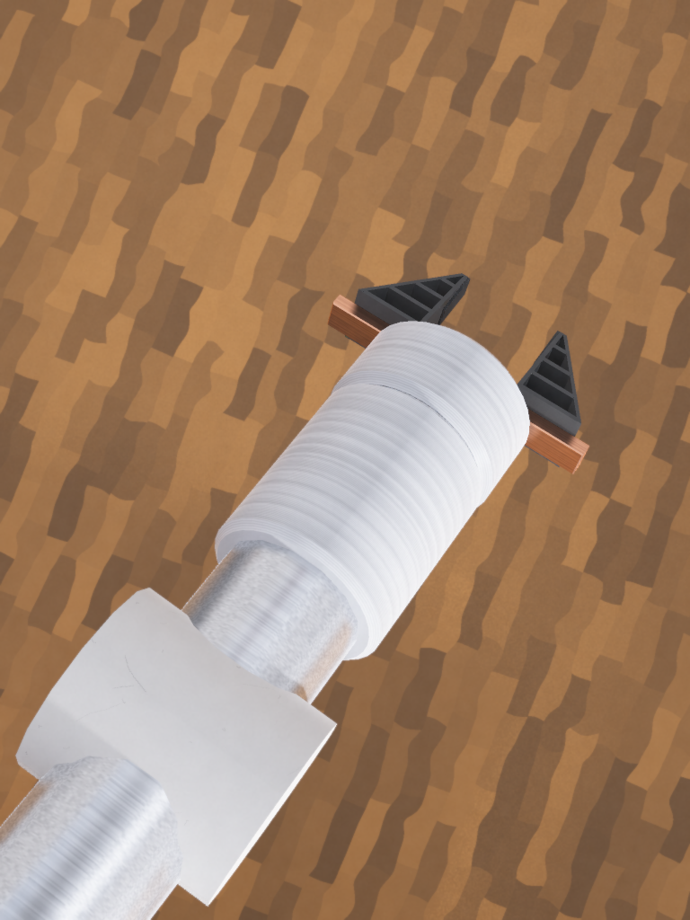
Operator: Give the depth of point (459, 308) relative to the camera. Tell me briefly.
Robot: 1.58 m.
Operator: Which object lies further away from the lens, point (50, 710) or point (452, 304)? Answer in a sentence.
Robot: That's point (452, 304).
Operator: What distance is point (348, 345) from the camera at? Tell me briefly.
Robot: About 1.57 m from the camera.
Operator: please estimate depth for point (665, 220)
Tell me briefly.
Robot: 1.60 m.
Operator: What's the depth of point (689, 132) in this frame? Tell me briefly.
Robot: Somewhere near 1.61 m.
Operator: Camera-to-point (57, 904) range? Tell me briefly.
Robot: About 0.50 m.
